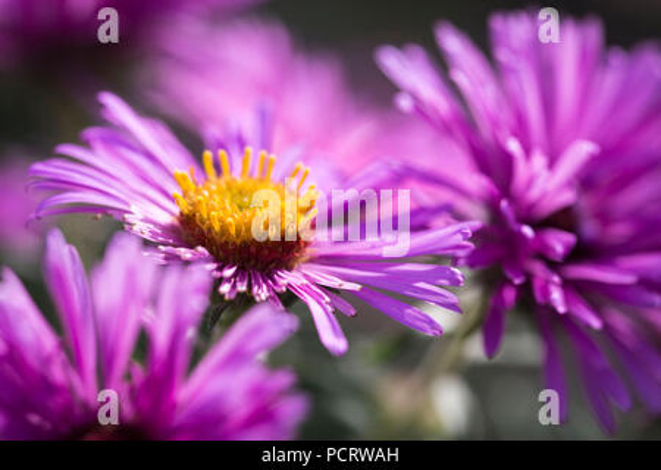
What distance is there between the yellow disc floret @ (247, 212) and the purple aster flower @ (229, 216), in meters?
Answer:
0.002 m
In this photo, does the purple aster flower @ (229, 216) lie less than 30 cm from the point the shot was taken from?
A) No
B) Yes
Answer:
B) Yes
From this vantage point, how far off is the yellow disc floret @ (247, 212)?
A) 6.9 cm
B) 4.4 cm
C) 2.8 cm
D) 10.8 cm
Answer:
D) 10.8 cm
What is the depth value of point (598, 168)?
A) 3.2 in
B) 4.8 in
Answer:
B) 4.8 in
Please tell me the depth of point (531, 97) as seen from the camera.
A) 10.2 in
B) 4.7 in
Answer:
B) 4.7 in
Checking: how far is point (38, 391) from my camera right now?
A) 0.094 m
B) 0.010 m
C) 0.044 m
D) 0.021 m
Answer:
A) 0.094 m
